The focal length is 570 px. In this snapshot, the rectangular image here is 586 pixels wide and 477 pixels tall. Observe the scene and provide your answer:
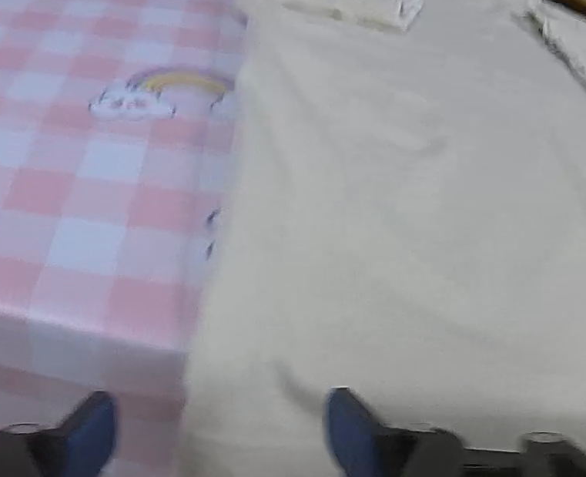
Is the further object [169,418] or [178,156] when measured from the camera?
[178,156]

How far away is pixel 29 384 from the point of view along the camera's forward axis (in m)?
0.195

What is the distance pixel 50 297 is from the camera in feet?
0.610

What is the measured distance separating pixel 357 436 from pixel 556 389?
0.466 ft

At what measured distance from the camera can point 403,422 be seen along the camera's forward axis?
193 millimetres

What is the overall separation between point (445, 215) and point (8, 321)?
201 mm

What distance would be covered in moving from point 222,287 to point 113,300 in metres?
0.038

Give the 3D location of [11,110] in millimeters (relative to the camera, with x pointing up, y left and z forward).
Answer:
(64, 136, 252)

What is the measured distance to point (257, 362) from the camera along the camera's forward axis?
7.32 inches

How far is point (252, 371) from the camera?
18.4 cm

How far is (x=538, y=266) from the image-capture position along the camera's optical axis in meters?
0.265

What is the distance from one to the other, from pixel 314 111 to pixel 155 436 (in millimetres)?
189

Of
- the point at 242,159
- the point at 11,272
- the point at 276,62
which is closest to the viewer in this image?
the point at 11,272

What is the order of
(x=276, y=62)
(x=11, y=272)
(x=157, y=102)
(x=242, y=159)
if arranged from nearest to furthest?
(x=11, y=272) < (x=242, y=159) < (x=157, y=102) < (x=276, y=62)

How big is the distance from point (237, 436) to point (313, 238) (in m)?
0.089

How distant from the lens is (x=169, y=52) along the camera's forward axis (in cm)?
32.4

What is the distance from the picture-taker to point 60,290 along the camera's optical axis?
189 millimetres

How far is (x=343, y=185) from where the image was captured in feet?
0.889

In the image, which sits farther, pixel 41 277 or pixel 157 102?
pixel 157 102

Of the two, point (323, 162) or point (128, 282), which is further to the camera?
point (323, 162)

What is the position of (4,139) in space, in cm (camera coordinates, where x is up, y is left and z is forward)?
(4.7, 13.1, 23.7)

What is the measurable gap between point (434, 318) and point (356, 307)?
0.033 metres

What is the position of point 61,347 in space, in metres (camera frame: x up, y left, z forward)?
(-0.037, 0.079, 0.184)
